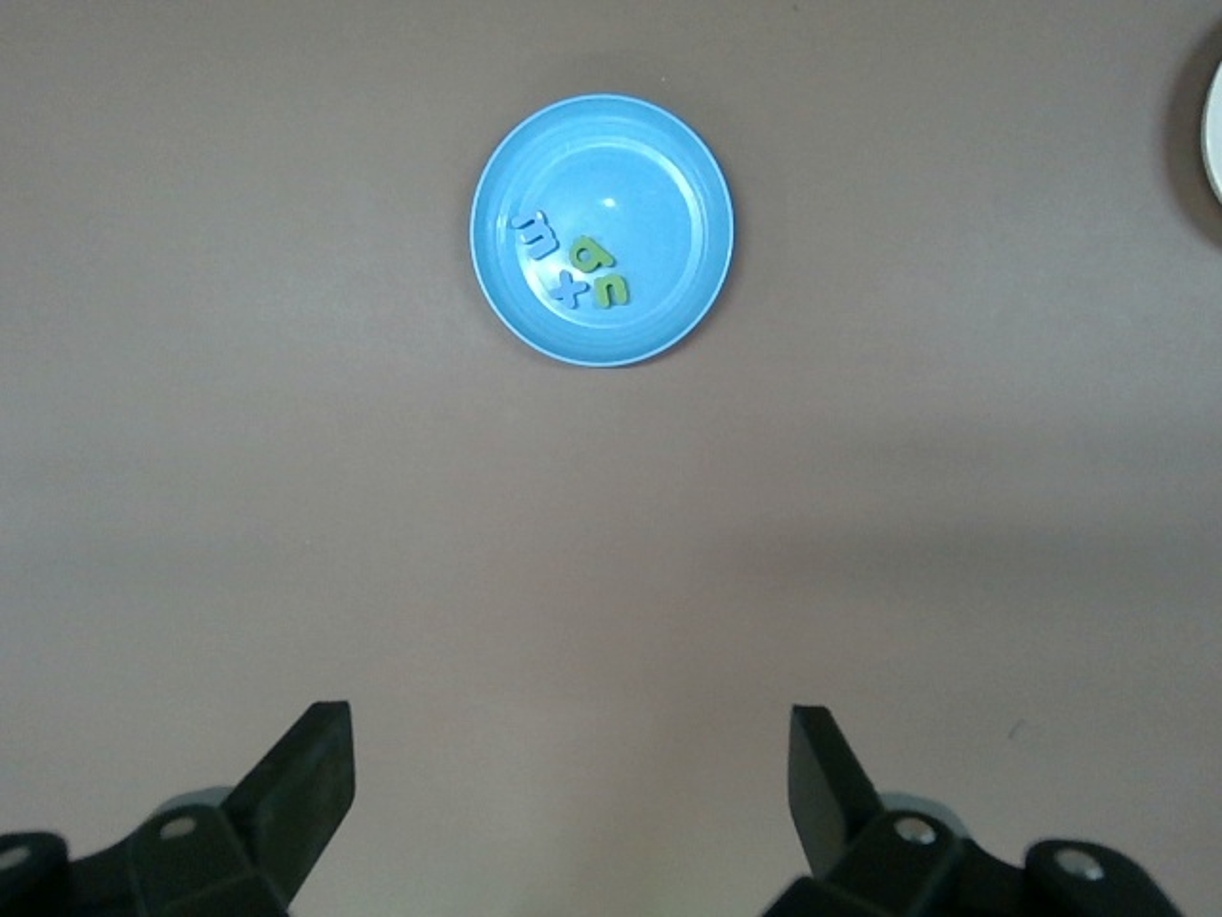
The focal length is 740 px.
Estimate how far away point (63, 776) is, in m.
0.675
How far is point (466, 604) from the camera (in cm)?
62.9
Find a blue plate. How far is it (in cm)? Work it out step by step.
Location: (600, 214)
Edges: (601, 96), (601, 365)
Apparent span = 365 - 96 = 269 px
Actual span ≈ 19.9 cm
Distance from the camera = focal length · actual span / apparent span = 740 · 19.9 / 269 = 54.7 cm
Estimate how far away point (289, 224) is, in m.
0.593
